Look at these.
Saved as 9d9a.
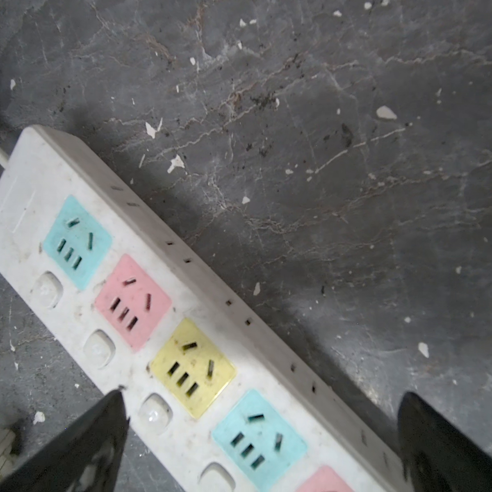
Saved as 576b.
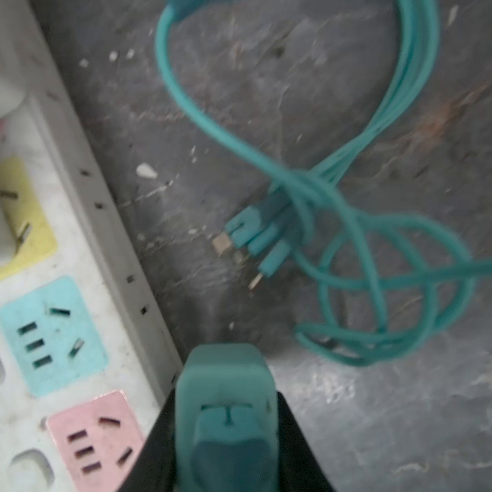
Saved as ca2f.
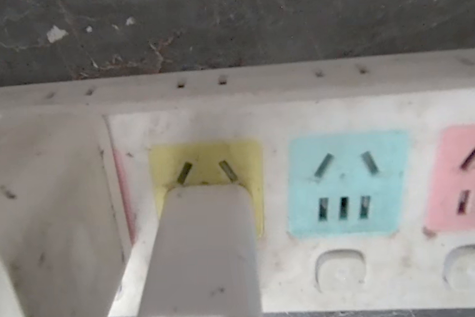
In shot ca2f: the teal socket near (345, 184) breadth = 0.03m.
